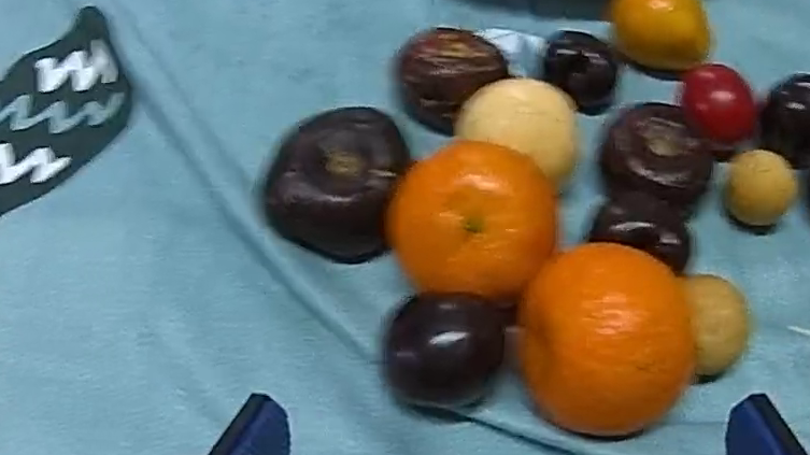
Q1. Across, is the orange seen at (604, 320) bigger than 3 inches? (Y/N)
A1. N.

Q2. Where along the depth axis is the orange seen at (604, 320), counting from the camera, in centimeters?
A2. 14.2 centimeters.

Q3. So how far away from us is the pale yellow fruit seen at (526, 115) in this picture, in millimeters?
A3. 190 millimeters.

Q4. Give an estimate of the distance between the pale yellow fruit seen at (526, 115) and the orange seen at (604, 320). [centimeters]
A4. 7.3 centimeters.

